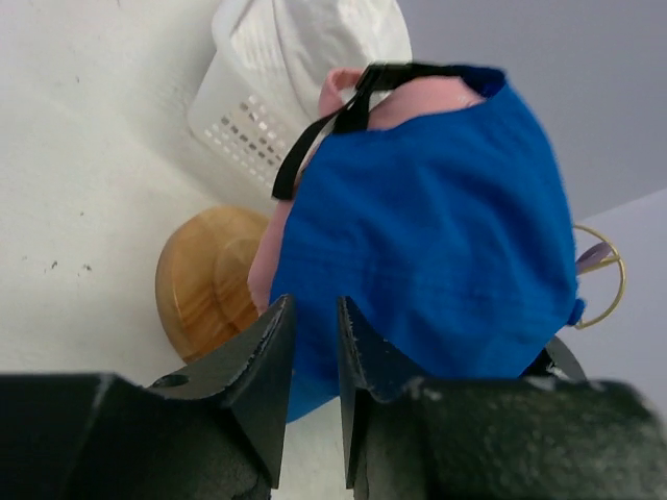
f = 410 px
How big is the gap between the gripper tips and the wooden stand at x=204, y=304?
Close to 0.16 meters.
